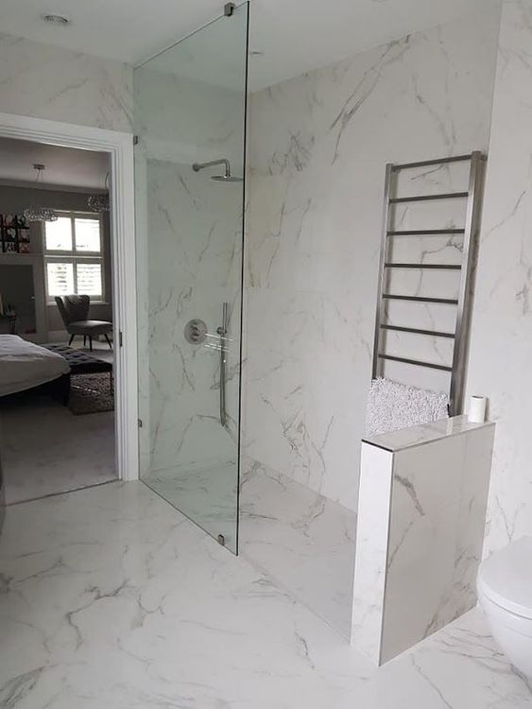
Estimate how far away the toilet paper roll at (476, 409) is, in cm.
231.8
